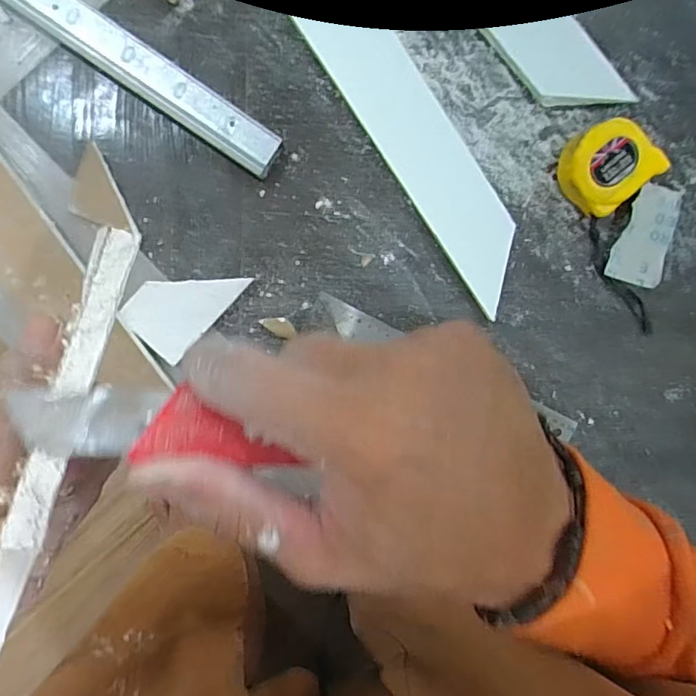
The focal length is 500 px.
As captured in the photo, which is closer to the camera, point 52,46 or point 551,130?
point 52,46

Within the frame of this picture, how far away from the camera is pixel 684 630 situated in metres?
0.180

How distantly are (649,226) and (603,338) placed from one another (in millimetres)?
128

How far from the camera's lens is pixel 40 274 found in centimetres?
45.7

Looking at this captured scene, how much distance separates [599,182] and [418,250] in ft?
0.592

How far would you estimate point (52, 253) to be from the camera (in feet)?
1.497

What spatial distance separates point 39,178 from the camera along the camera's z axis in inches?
17.77

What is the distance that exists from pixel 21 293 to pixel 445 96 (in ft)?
1.448

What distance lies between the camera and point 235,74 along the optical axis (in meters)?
0.473

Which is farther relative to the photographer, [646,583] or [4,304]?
[4,304]

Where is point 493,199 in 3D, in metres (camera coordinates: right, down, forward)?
(0.144, -0.147, 0.498)

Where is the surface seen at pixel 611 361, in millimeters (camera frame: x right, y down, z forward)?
(278, 15, 530)

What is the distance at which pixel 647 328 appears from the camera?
53.5 cm

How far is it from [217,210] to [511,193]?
0.962 ft

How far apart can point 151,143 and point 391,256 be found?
0.248m

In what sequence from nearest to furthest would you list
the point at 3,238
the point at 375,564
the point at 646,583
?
the point at 375,564
the point at 646,583
the point at 3,238

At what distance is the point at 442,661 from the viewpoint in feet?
1.060

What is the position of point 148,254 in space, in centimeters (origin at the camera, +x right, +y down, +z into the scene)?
(-19.0, -8.9, 47.9)

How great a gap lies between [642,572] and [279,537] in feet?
0.430

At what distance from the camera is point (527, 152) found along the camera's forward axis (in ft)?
1.673

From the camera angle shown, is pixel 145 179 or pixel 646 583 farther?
pixel 145 179

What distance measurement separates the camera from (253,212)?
48.4 centimetres

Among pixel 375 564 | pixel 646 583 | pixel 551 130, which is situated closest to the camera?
pixel 375 564
